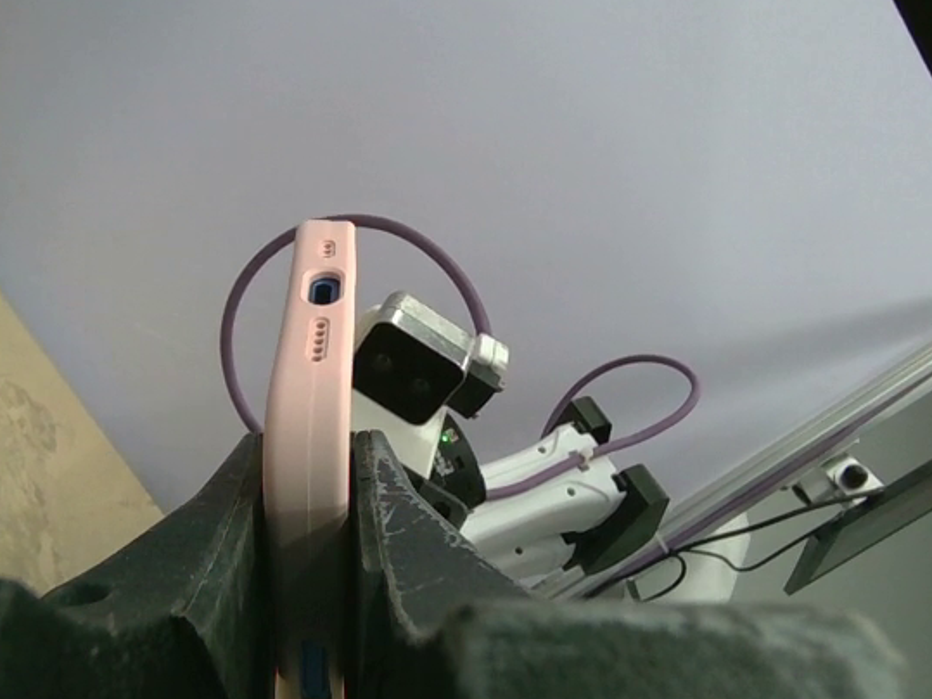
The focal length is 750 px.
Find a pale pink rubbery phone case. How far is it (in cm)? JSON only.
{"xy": [308, 404], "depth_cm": 10.6}
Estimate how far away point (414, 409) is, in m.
0.306
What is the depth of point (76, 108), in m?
0.755
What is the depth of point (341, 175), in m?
0.769
